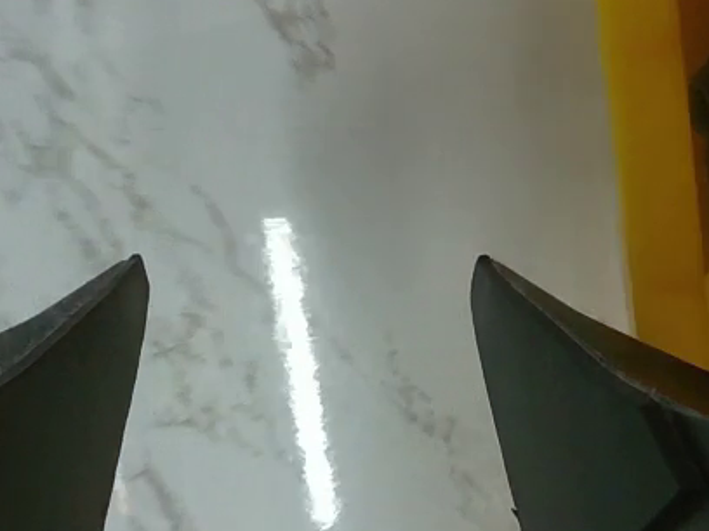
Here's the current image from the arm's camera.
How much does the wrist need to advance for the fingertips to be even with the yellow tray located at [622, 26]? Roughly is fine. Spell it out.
two inches
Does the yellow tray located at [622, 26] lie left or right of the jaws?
right
